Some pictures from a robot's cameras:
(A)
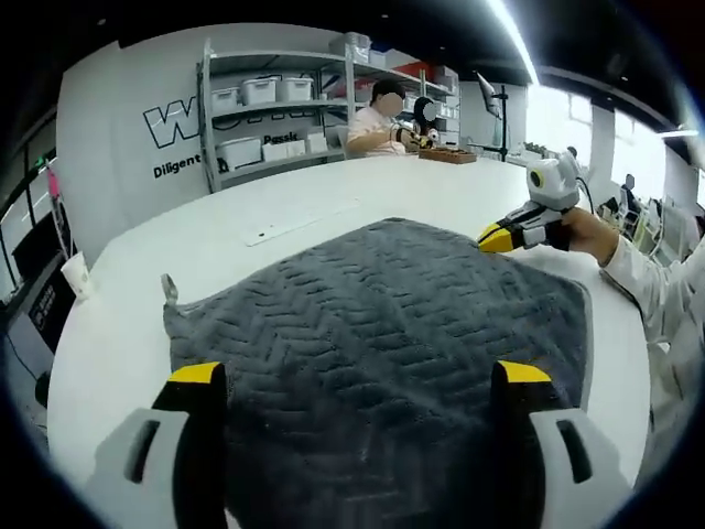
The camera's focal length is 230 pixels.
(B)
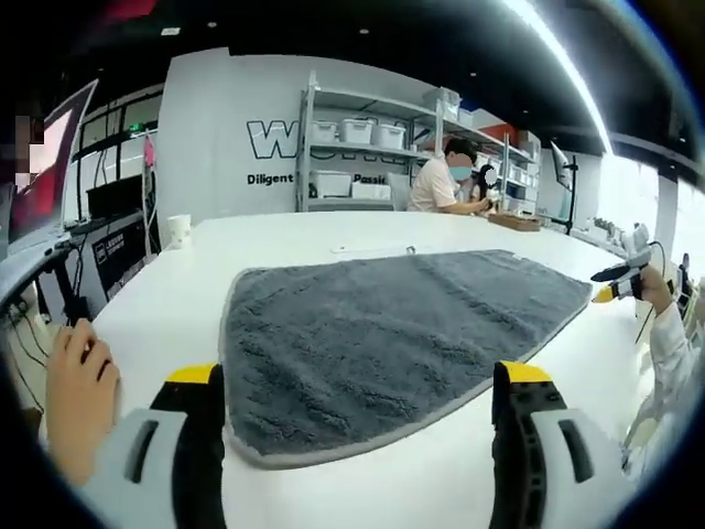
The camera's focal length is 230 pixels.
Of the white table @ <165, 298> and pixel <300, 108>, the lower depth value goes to the white table @ <165, 298>.
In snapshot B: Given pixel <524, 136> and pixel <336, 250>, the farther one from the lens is pixel <524, 136>.
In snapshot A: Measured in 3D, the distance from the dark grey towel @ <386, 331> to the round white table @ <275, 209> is 15.9 inches.
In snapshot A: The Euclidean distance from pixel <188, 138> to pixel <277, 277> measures 97.9 inches.
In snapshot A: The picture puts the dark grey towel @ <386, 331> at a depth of 7.1 inches.
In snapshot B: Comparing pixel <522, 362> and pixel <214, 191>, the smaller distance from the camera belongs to pixel <522, 362>.
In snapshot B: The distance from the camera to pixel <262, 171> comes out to 92.4 inches.
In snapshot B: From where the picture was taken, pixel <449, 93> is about 86.3 inches away.
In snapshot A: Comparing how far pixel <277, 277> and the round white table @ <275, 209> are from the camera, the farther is the round white table @ <275, 209>.
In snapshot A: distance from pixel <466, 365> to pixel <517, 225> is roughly 8.7 inches
